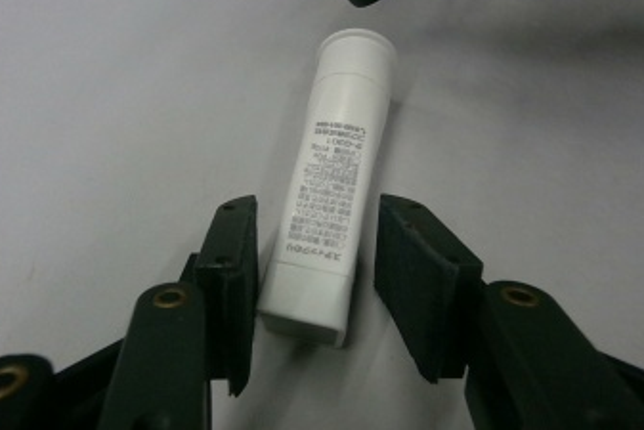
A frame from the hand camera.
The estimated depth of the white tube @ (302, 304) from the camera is 9.3 cm.
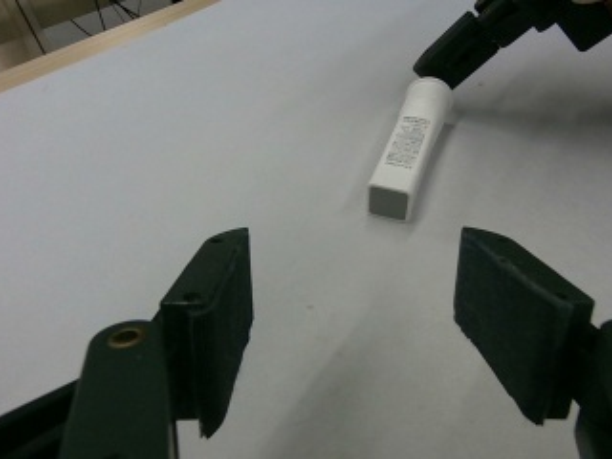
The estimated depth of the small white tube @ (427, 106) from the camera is 21.4 cm.
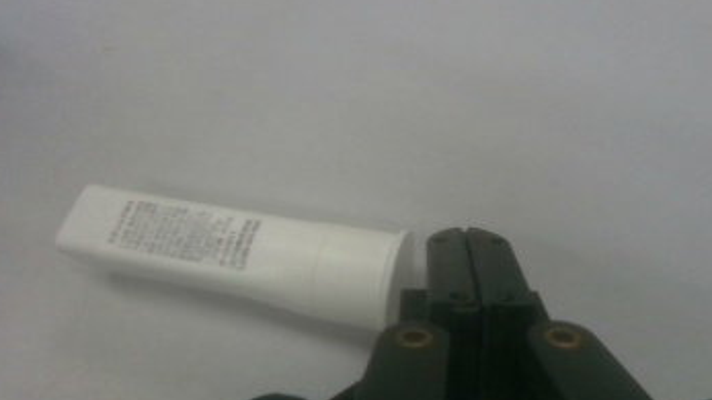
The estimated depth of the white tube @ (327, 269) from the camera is 10.1 cm.
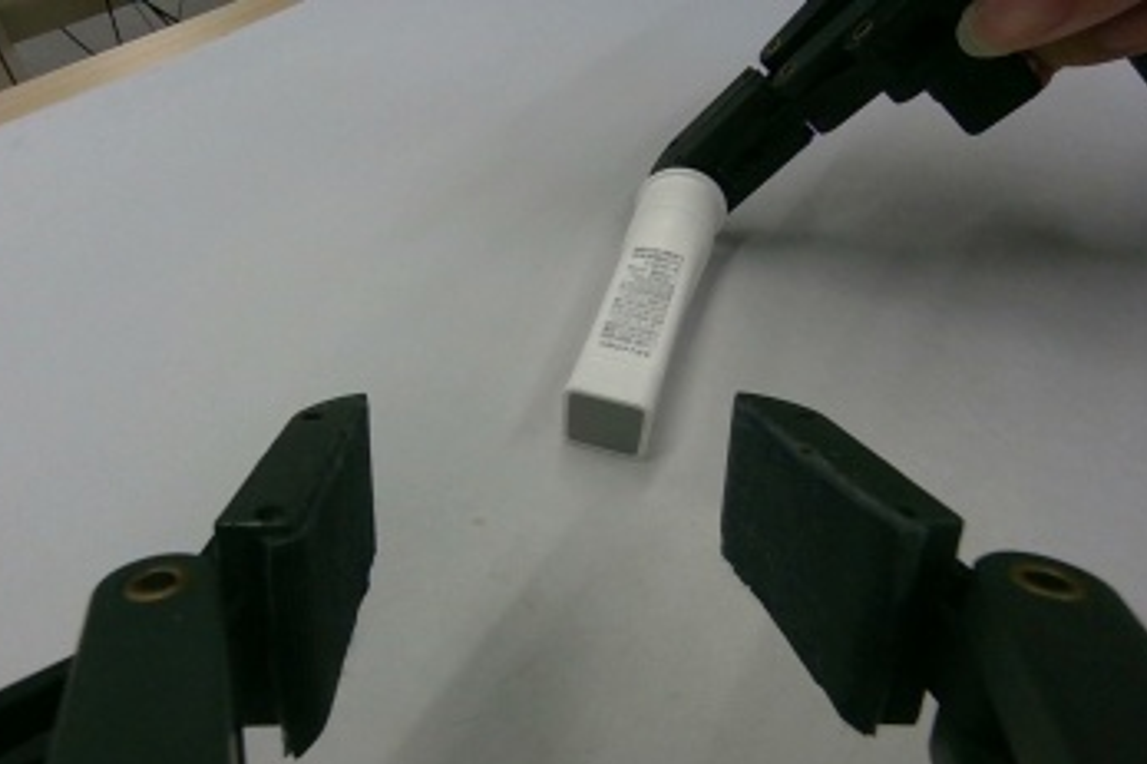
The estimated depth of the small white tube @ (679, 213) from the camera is 19.8 cm.
